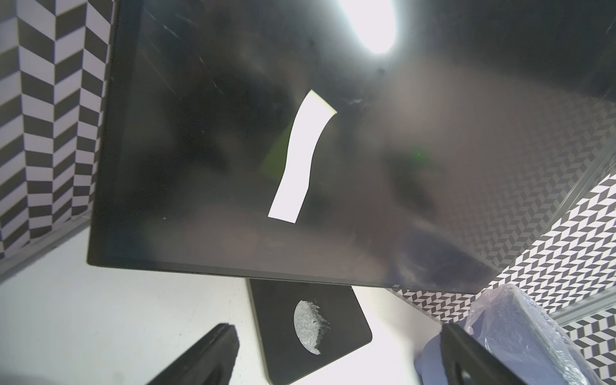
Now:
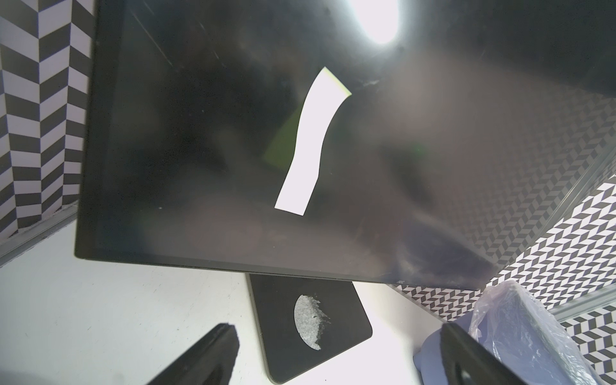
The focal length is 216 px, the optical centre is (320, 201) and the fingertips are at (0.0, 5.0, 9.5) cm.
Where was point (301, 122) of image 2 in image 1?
[291, 138]
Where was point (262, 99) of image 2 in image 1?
[256, 118]
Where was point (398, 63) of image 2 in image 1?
[380, 83]
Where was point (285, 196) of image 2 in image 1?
[277, 206]
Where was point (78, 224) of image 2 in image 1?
[90, 233]
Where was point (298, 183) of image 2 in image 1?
[289, 193]
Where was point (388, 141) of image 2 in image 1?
[389, 147]
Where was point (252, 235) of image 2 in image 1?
[249, 243]
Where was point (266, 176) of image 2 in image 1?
[261, 186]
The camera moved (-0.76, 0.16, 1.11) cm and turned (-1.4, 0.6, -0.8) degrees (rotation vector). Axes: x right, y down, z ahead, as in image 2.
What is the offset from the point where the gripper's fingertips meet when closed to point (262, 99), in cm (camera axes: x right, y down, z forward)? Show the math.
Same point in image 1: (256, 118)
Lens distortion: small, but non-square pixels can throw off triangulation
Depth ≈ 11.3 cm
Right of the camera ≈ -3.0 cm
Down from the camera ≈ -5.0 cm
Offset = (right, down, depth) - fingertips = (-3.0, -5.0, 11.3) - (0.0, 5.0, 9.5) = (-3.0, -10.0, 1.8) cm
If I closed now, would that point be between the fingertips? no
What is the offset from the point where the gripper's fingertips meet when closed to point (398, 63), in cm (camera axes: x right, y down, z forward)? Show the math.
Same point in image 1: (380, 83)
Lens distortion: small
Without the rotation = (380, 83) rotated by (1.4, -0.6, 0.8) degrees = (380, 77)
Disparity in x = 380 - 398 = -18 px
Pixels from centre = 380 - 320 = 60 px
Depth = (focal length · move right - pixels from centre · move ahead) / disparity = (216 · (-0.76) - 60 · 1.11) / (-18) = (-164.16 - 66.6) / (-18) = -230.76 / (-18) = 12.8 cm
Right of the camera ≈ 4.6 cm
Down from the camera ≈ -7.7 cm
Offset = (right, down, depth) - fingertips = (4.6, -7.7, 12.8) - (0.0, 5.0, 9.5) = (4.6, -12.7, 3.3) cm
If I closed now, would that point be between the fingertips? no
